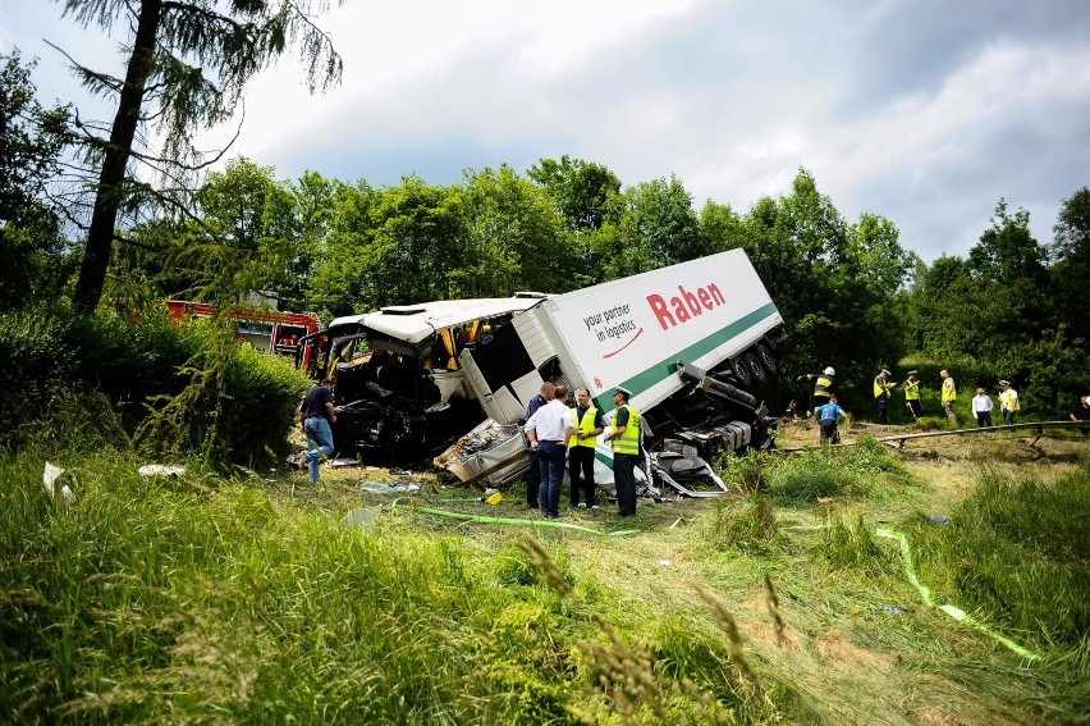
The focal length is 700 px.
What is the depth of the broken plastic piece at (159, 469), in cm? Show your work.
Edge pixels: (138, 470), (185, 470)
Real size: about 29.0 cm
Size in pixels = 185 - 138 = 47 px
Depth = focal length * real size / size in pixels = 700 * 29.0 / 47 = 431.9 cm
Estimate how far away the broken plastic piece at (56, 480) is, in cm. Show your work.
Edge pixels: (50, 462), (63, 497)
Real size: about 19.0 cm
Size in pixels = sqrt((63 - 50)^2 + (497 - 462)^2) = 37 px
Depth = focal length * real size / size in pixels = 700 * 19.0 / 37 = 359.5 cm
